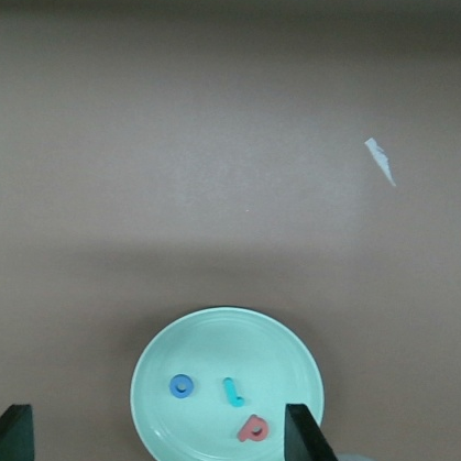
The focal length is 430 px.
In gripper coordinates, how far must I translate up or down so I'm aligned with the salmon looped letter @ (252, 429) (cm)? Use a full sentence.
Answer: The gripper's vertical error to the salmon looped letter @ (252, 429), expressed in its own frame, is 15.5cm down.
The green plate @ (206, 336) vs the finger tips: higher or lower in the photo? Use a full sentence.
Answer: The green plate @ (206, 336) is higher in the photo.
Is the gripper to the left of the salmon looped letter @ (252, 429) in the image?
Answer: yes
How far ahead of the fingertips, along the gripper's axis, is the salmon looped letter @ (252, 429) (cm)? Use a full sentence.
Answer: The approach depth from the fingertips to the salmon looped letter @ (252, 429) is about 28.3cm.
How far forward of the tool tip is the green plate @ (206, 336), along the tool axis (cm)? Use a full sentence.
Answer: The forward offset of the green plate @ (206, 336) from the gripper's fingertips along the gripper's pointing direction is 28.5cm.
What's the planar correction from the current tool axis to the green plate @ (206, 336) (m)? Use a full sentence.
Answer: To line the gripper up with the green plate @ (206, 336) in its own frame, it should move 0.030m to the right and 0.052m down.
